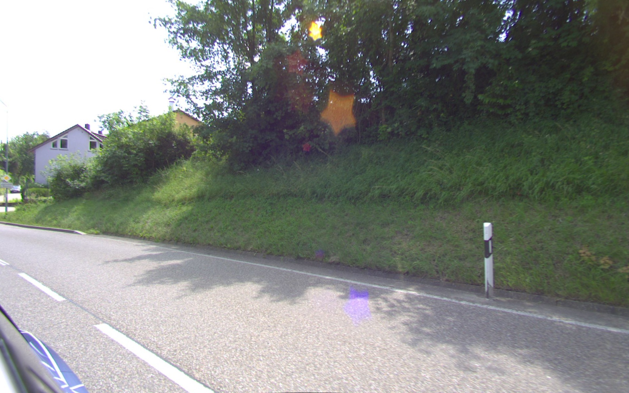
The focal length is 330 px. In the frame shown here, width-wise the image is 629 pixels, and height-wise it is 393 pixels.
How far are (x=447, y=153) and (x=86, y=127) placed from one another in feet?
183

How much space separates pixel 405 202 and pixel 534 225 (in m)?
2.65

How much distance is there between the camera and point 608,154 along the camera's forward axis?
20.0 feet

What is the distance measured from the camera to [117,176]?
1859cm

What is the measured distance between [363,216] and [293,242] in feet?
6.28

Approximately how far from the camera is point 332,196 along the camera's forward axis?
930cm

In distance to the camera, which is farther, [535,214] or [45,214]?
[45,214]

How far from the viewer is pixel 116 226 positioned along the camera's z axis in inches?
574

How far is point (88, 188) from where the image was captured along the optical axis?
19616 millimetres

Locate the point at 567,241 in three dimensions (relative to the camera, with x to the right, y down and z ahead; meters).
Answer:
(4.13, 0.72, 5.22)

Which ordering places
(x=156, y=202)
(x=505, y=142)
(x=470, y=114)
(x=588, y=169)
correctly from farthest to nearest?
(x=156, y=202) > (x=470, y=114) > (x=505, y=142) > (x=588, y=169)

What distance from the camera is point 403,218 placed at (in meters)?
7.32

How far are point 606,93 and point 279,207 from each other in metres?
8.58

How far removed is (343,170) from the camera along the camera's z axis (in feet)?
32.4

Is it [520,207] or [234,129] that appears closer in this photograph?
[520,207]

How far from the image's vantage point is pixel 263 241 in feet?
29.7

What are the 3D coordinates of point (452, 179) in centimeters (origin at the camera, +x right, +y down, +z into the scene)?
(324, -36, 738)

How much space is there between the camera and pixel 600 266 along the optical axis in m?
4.77

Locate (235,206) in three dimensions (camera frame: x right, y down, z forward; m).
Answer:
(-2.58, 0.37, 11.42)

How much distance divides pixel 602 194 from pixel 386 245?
379 cm

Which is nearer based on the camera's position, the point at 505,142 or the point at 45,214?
the point at 505,142

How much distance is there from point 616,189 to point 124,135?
803 inches

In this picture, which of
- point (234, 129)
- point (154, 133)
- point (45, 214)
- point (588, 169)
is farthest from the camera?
point (45, 214)
